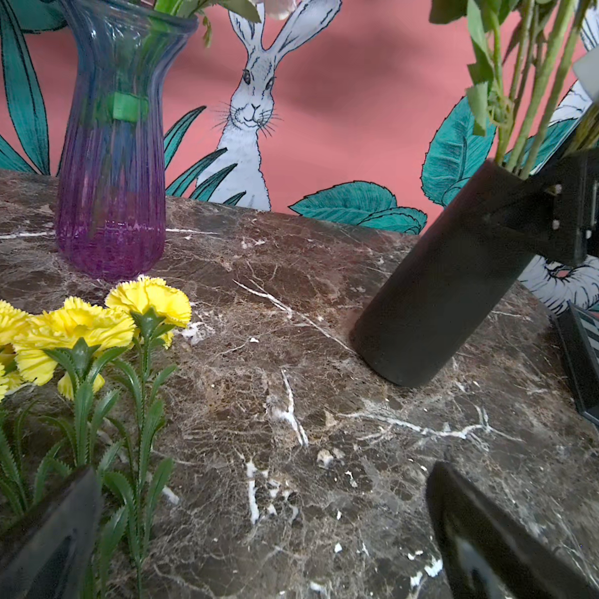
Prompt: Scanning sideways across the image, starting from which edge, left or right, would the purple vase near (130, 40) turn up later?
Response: right

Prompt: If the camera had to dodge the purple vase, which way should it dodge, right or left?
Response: right

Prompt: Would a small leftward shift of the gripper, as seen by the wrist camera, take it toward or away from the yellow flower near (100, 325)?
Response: toward

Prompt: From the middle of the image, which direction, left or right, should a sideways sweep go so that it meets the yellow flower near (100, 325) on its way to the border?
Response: left

